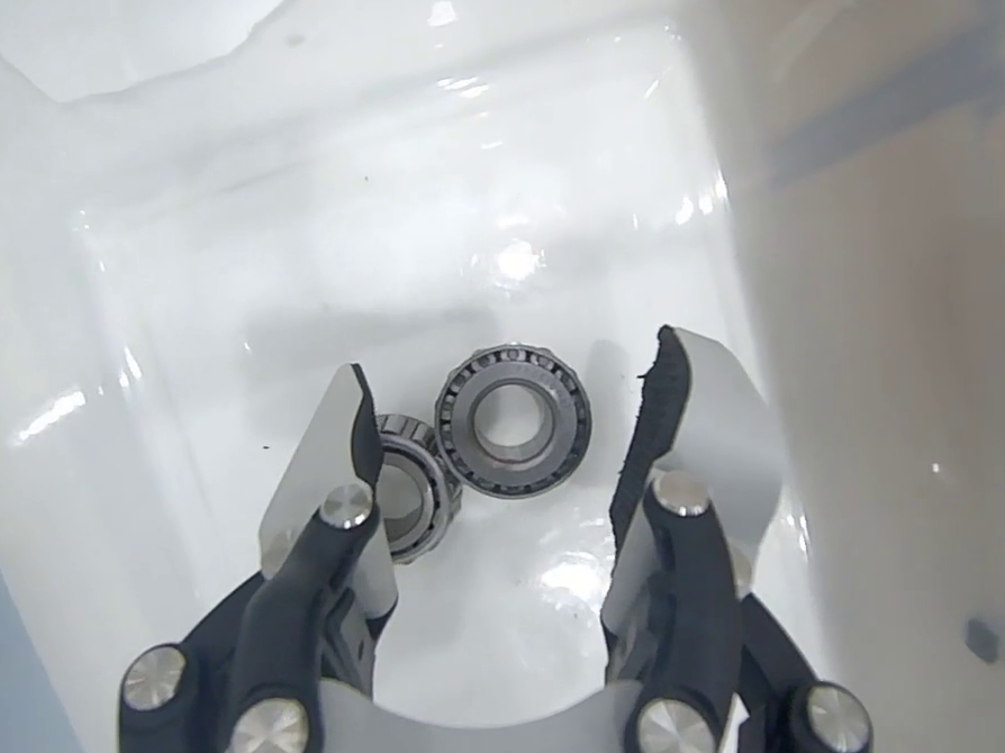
How far should the smaller bearing at (405,487) move left/right, up/down and forward/back, in the camera's frame, to reach where the larger bearing at (514,424) is?
a) right by 2.6 centimeters, up by 1.5 centimeters and forward by 0.7 centimeters
b) left by 2.6 centimeters, up by 1.5 centimeters and forward by 0.7 centimeters
Answer: a
The gripper's maximum opening is 2 centimeters. Is the larger bearing at (514,424) too wide to go between the fingers?
a) No
b) Yes
Answer: b
